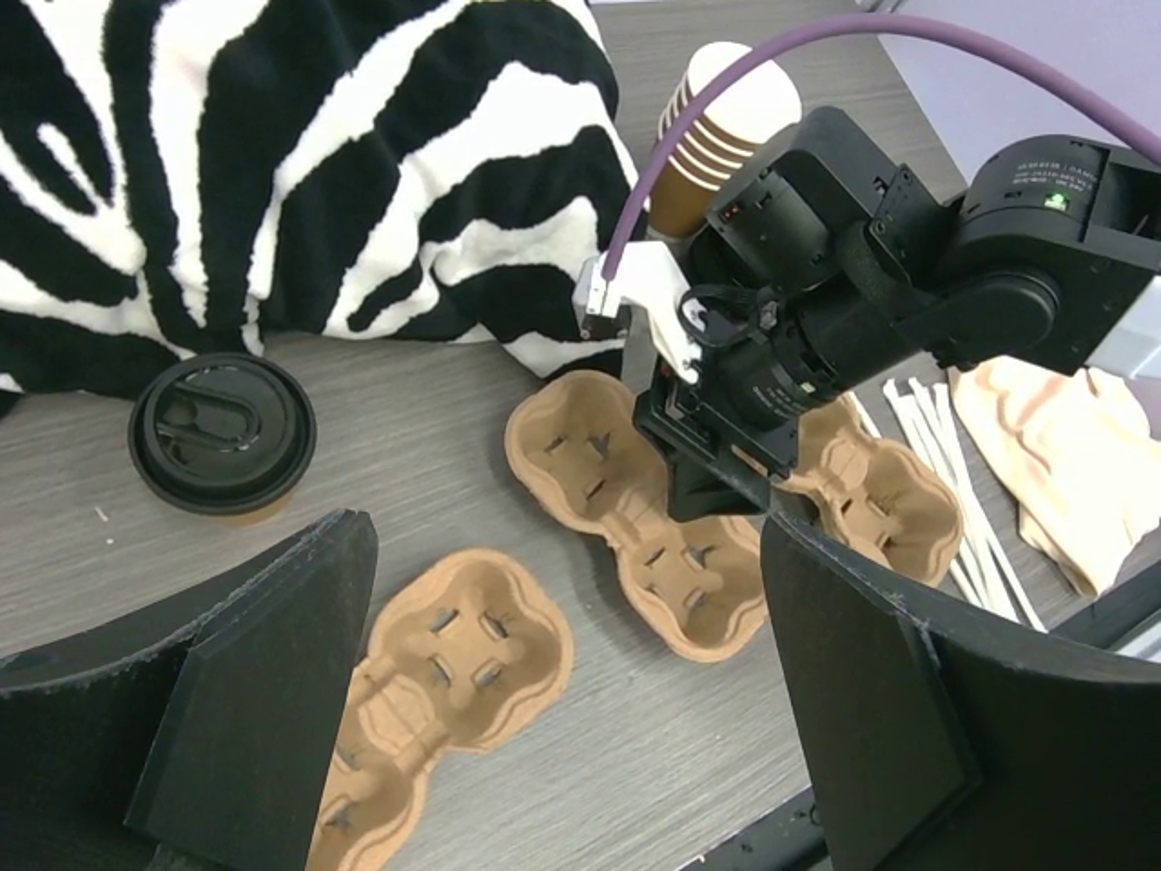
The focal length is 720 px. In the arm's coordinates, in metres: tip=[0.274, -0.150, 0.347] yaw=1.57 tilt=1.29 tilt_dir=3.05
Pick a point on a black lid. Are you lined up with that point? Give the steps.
Black lid: at (224, 425)
Going straight down, the gripper lands at: (420, 667)
Error right in the picture ≈ -0.115 m
Error up in the picture ≈ 0.106 m
Picture right, in the arm's axes = (cos(yaw), sin(yaw)) = (cos(1.57), sin(1.57)) = (0.001, 1.000)
Picture up, in the arm's axes = (-sin(yaw), cos(yaw)) = (-1.000, 0.001)
Move = error right · picture right + error up · picture up = -0.115 · (0.001, 1.000) + 0.106 · (-1.000, 0.001) = (-0.106, -0.115) m
Target = tip + move = (0.274, -0.150) + (-0.106, -0.115) = (0.168, -0.265) m
Length of the move = √((-0.106)² + (-0.115)²) = 0.156 m
Lined up (within 0.02 m)? 0.156 ≥ 0.02, so no
